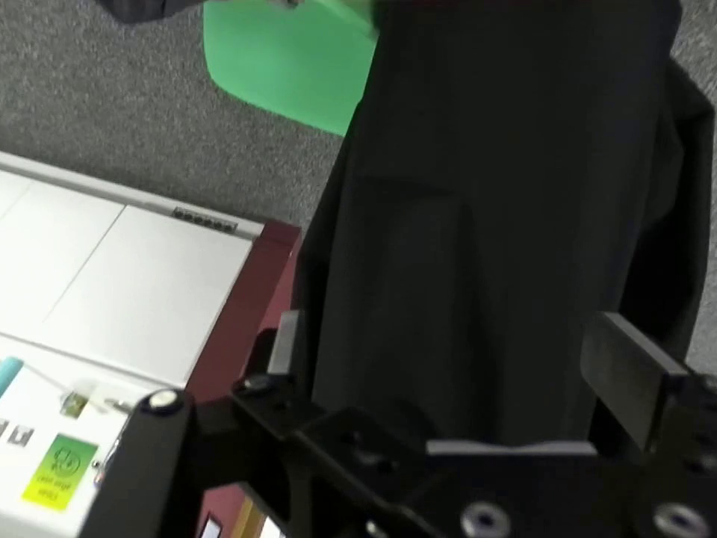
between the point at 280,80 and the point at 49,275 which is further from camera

point at 49,275

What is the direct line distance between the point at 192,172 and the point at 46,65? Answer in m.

0.64

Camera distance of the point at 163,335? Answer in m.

1.95

